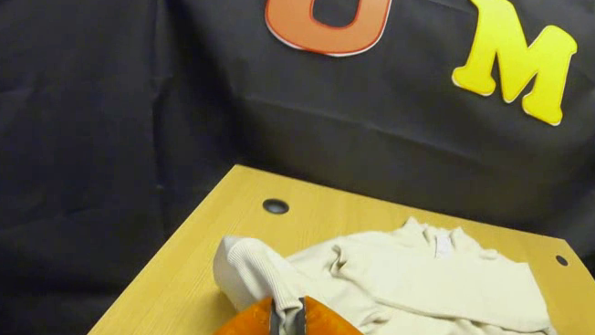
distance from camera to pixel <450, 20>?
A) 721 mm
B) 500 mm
B
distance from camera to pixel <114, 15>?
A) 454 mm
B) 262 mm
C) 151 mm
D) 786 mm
A
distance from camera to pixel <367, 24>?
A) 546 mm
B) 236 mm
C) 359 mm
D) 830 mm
A
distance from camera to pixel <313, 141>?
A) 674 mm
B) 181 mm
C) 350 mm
A
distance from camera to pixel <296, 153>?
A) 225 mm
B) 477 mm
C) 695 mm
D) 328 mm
C
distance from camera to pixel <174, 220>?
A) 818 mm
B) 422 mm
A
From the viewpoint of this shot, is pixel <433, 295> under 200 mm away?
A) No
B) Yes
A
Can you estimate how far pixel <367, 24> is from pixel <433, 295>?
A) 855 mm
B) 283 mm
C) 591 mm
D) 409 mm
C
